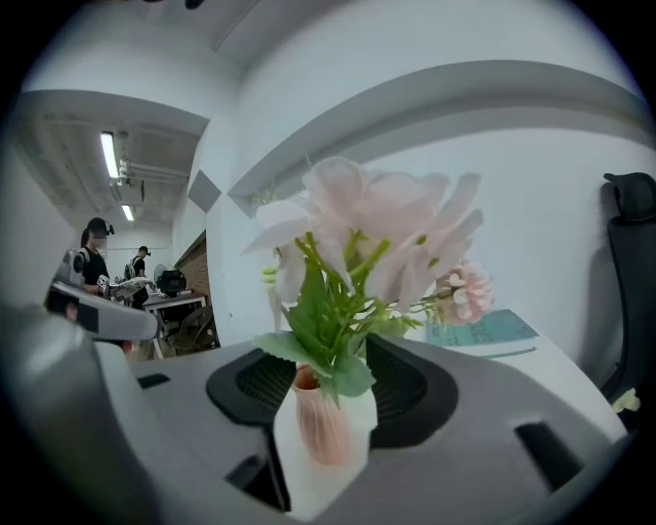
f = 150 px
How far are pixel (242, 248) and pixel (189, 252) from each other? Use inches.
roughly 90.7 inches
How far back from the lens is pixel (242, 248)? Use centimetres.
Depth: 87.0 centimetres.
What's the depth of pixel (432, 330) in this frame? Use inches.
Close to 12.7 inches.
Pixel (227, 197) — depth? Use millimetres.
Roughly 818 millimetres.
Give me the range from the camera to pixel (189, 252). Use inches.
It's about 84.6 inches away.
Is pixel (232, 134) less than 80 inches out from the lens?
Yes
